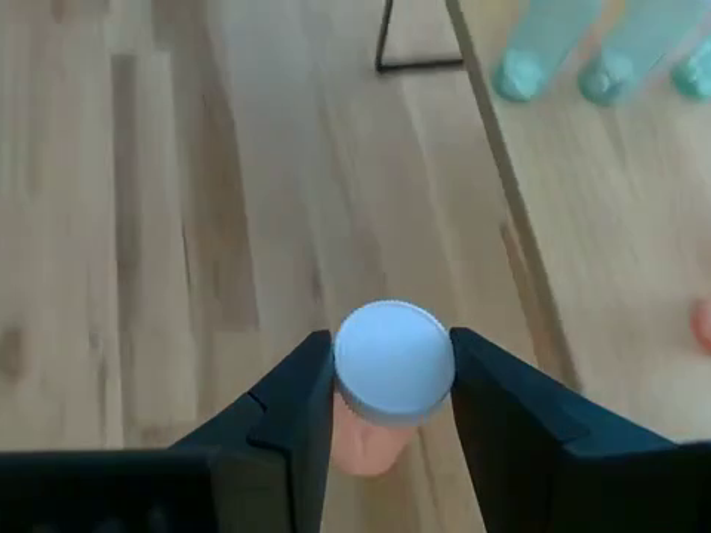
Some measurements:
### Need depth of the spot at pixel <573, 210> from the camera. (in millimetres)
Roughly 194 millimetres.

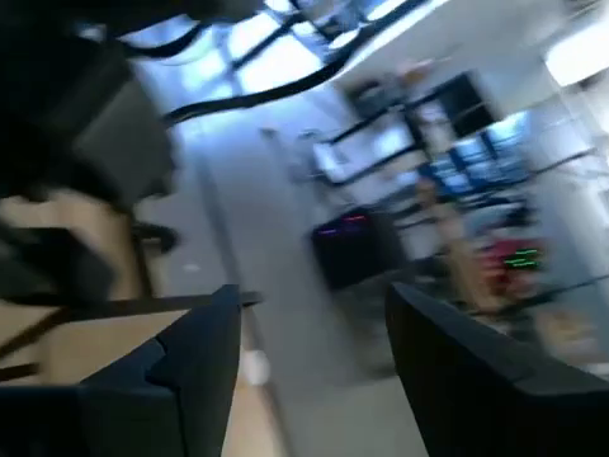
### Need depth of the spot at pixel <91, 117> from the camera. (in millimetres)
Roughly 131 millimetres.

